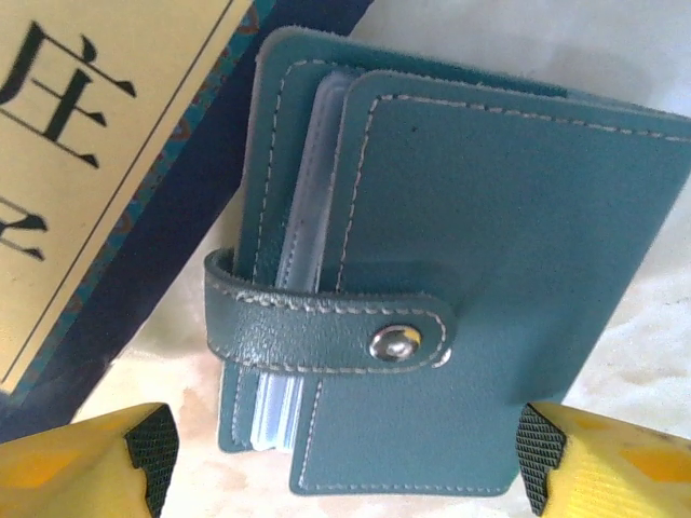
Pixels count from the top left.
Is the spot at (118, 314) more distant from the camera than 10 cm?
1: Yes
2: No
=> 2
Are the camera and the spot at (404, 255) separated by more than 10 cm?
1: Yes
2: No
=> 2
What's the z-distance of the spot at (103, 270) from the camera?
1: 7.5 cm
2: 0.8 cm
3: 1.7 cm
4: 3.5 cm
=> 1
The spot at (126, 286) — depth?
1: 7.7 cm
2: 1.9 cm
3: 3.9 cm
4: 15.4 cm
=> 1
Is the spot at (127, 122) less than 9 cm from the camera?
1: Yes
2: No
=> 1
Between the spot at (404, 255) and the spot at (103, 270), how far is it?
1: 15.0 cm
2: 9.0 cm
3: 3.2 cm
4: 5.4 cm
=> 4
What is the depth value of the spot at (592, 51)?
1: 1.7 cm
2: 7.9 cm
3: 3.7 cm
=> 2
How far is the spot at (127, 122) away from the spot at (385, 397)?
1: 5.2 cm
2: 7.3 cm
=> 2
